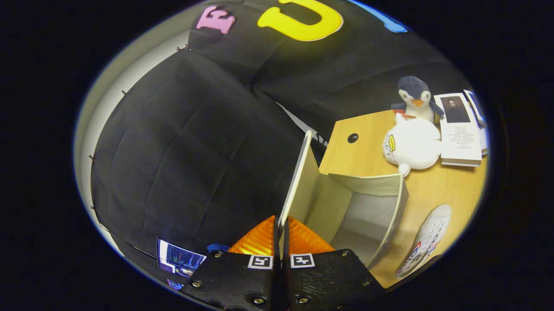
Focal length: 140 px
(1) Calculate the distance from the point at (x=192, y=221) to the storage box @ (x=368, y=207). (Unit: cm) Roughly is fine.
Solution: 93
(2) Please report the distance between the lens and the point at (x=178, y=195). (Unit: cm) Roughly is fine.
Solution: 67
(3) Do you think the point at (x=334, y=218) or the point at (x=198, y=81) is closer to the camera?
Solution: point at (x=334, y=218)
(4) Need depth of the point at (x=194, y=236) from the camera. (Unit: cm) Roughly is fine.
Solution: 68
